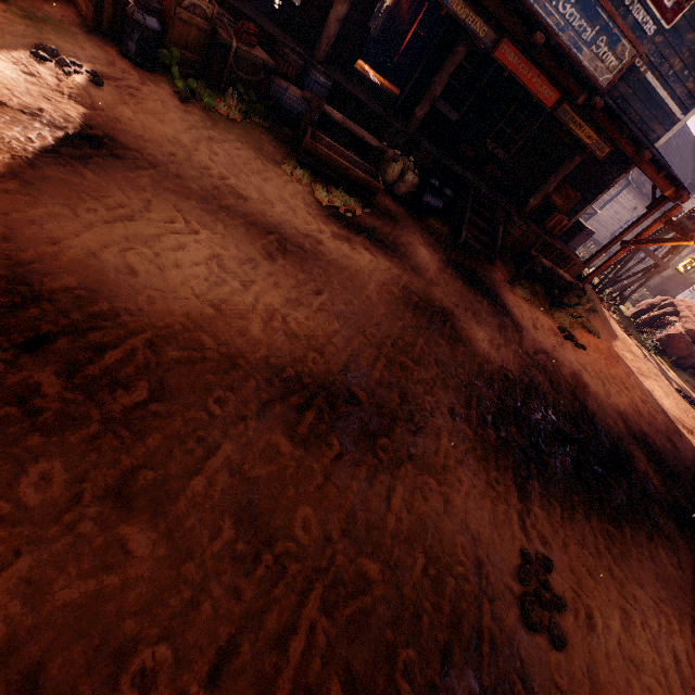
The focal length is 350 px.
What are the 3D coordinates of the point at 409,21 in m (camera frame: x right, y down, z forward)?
(2.51, -13.13, 13.98)

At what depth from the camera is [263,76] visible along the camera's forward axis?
602cm

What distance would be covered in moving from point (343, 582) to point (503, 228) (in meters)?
9.41

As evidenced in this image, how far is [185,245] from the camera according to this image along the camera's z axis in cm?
321

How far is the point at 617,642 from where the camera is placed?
3047 mm

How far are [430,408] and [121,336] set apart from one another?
2.84 m

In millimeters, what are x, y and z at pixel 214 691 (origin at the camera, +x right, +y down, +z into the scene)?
(-590, 1524, 1541)

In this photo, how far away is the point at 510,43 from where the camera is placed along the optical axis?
276 inches

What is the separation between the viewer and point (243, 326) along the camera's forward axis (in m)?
2.99

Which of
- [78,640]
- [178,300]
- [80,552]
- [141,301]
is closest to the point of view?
[78,640]

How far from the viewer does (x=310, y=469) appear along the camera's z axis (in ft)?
8.13

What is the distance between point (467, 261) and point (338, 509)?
6.91m

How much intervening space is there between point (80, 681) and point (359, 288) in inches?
155

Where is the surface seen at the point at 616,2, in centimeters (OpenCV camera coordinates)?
(622, -798, 804)

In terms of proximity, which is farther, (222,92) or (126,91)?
(222,92)

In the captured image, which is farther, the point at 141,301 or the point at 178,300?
the point at 178,300

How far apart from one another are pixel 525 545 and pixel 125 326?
3776 millimetres

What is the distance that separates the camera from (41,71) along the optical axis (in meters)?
3.71

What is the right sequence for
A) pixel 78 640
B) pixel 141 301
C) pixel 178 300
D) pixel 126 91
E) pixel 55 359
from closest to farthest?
pixel 78 640 → pixel 55 359 → pixel 141 301 → pixel 178 300 → pixel 126 91

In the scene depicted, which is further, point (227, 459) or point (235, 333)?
point (235, 333)

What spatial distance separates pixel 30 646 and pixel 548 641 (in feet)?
10.6

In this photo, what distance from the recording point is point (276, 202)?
185 inches

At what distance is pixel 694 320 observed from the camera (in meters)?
14.6
